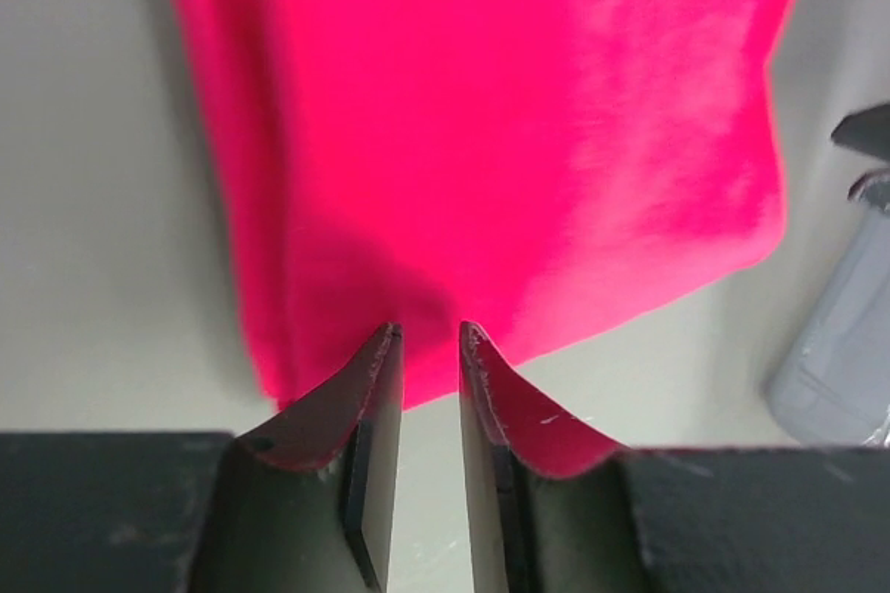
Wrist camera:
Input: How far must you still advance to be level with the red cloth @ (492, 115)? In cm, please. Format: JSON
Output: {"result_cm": 5.6}
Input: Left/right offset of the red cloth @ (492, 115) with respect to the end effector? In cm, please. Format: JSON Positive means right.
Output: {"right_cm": 1.7}
